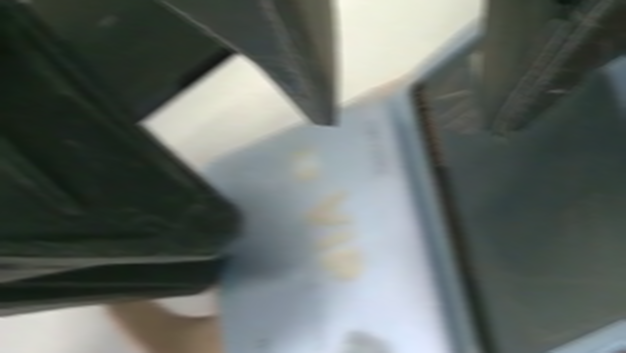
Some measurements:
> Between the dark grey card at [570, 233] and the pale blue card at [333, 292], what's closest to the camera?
the dark grey card
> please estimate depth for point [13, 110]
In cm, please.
17.2 centimeters
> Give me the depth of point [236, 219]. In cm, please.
18.2 centimeters
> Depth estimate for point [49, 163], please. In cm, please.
17.2 centimeters
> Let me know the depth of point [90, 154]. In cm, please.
17.5 centimeters
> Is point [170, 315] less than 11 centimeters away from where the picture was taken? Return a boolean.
false
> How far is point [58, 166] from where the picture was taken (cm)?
17.2 centimeters
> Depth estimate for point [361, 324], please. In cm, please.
19.7 centimeters
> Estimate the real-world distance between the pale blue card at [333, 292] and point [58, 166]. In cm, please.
7.7 centimeters
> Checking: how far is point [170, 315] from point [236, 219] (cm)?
9.1 centimeters
